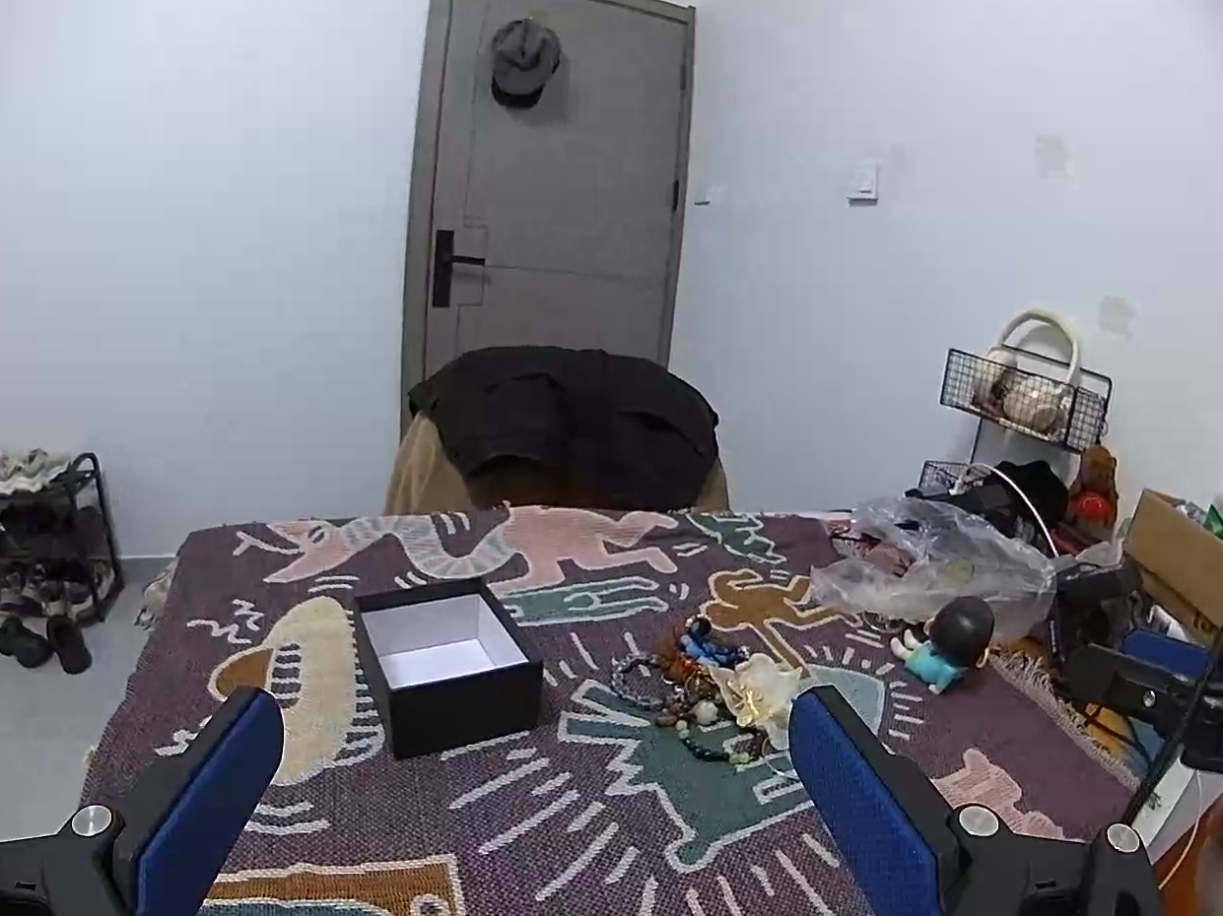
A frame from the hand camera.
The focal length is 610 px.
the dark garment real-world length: 49.4 cm
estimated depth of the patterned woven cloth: 26.7 cm
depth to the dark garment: 91.6 cm
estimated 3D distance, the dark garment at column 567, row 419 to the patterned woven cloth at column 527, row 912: 74.0 cm
